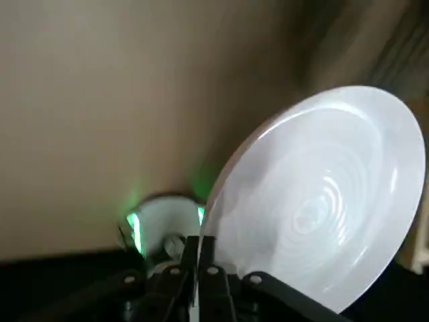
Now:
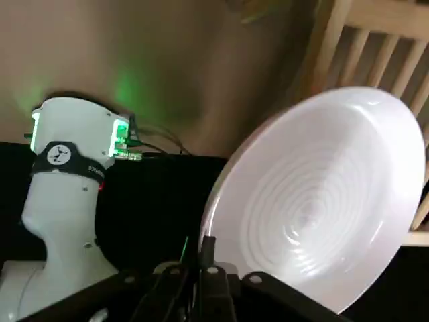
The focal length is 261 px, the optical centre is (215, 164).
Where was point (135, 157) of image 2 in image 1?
hidden
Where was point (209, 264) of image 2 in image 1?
on the gripper
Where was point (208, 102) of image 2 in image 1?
hidden
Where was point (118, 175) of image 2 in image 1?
hidden
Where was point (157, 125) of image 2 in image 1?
hidden
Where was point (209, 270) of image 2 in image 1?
on the gripper
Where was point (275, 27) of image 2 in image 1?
hidden
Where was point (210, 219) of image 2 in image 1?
moved
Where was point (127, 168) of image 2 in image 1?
hidden
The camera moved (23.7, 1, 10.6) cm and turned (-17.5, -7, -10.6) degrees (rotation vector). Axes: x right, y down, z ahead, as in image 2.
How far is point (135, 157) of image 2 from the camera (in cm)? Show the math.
In image 1: hidden, so can't triangulate
Depth: about 57.2 cm
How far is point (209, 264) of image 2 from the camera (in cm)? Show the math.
In image 1: it moves with the camera, so can't triangulate
Depth: about 11.5 cm
